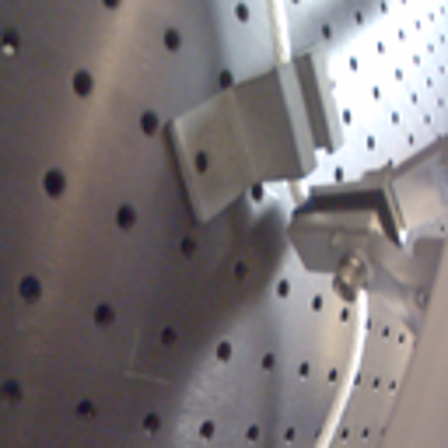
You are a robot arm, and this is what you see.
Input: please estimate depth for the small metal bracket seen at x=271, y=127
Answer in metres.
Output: 0.126
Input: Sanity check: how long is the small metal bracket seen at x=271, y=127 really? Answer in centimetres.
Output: 5.6
